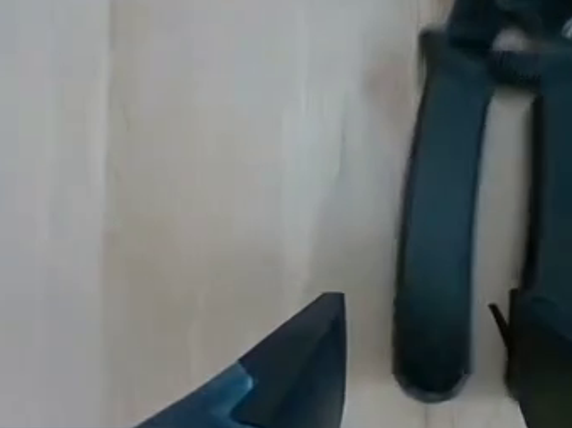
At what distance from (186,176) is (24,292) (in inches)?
1.97

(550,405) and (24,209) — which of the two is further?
(24,209)

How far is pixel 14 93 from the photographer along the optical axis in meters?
0.160

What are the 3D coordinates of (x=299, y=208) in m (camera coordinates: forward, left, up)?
(0.146, -0.004, 0.002)

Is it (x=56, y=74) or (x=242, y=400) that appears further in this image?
(x=56, y=74)

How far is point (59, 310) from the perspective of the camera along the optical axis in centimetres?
15.0

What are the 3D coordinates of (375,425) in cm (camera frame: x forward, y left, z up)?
(13.5, -2.3, -5.4)

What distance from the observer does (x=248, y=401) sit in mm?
65

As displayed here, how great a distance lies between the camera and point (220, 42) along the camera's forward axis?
155 millimetres

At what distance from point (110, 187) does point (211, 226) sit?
0.029 m

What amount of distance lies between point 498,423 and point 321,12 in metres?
0.120

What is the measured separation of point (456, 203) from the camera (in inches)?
5.46

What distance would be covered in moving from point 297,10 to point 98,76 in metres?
0.057

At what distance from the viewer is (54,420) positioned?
0.146 meters

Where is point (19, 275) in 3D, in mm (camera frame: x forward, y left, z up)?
(152, 67, -16)

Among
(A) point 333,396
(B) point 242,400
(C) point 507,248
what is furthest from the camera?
(C) point 507,248

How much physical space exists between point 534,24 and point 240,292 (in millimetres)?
108

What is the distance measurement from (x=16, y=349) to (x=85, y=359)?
17 mm

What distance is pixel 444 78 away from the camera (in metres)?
0.144

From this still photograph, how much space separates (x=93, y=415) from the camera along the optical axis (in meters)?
0.145

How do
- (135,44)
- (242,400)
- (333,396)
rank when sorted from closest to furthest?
(242,400) < (333,396) < (135,44)

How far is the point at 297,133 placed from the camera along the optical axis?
0.489ft
